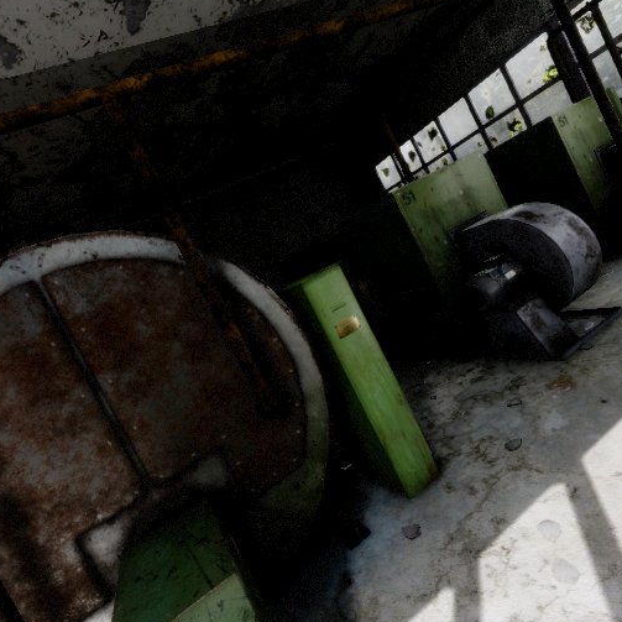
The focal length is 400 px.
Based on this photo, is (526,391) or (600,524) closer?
(600,524)

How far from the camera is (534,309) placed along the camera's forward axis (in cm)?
567

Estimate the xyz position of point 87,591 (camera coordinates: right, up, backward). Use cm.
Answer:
(-172, -214, -295)

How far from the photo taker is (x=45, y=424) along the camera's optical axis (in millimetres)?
2916

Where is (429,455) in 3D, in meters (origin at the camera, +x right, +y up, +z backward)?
(1.21, -1.50, -4.27)

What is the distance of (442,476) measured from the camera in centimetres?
426

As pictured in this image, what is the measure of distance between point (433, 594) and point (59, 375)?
3.28 meters

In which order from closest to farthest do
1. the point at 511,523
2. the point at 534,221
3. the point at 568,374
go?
the point at 511,523
the point at 568,374
the point at 534,221

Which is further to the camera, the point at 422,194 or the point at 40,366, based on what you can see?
the point at 422,194

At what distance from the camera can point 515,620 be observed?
265cm

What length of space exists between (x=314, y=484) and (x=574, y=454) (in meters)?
2.33

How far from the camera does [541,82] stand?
19.3 meters

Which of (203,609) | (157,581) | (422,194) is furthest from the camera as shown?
(422,194)

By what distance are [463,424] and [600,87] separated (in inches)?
176

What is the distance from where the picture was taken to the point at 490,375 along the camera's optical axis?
5.88 m

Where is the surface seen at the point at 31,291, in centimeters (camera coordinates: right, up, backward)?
(-221, 16, -294)

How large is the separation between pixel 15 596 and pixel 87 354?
1.79m

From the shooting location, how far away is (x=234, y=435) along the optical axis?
3460mm

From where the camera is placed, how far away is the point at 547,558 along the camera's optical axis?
2945 mm

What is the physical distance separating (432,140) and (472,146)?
248cm

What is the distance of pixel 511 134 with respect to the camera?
23.0 metres

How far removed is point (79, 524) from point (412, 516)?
9.56 ft

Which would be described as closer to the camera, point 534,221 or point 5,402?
point 5,402
